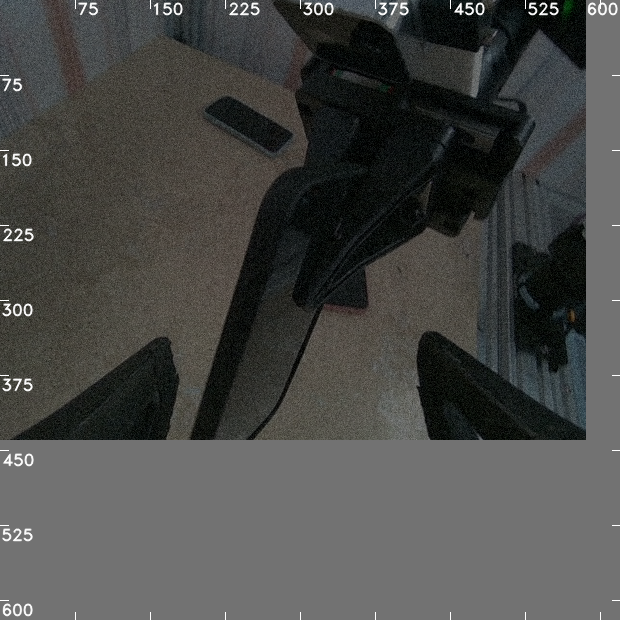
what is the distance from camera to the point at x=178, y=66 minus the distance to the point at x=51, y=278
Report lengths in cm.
29.5 centimetres behind.

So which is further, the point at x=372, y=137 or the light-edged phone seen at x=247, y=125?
That's the light-edged phone seen at x=247, y=125.

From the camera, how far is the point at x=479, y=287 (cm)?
About 56.1 centimetres from the camera.

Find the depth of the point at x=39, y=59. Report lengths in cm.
Close to 51.7 centimetres.

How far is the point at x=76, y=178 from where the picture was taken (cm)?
Close to 50.2 centimetres.

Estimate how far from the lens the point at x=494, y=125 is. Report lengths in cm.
I'd say 14.3 centimetres.

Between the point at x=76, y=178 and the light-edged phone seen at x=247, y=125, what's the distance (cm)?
27.4 centimetres

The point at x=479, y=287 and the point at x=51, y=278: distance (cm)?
That's roughly 56.7 centimetres.

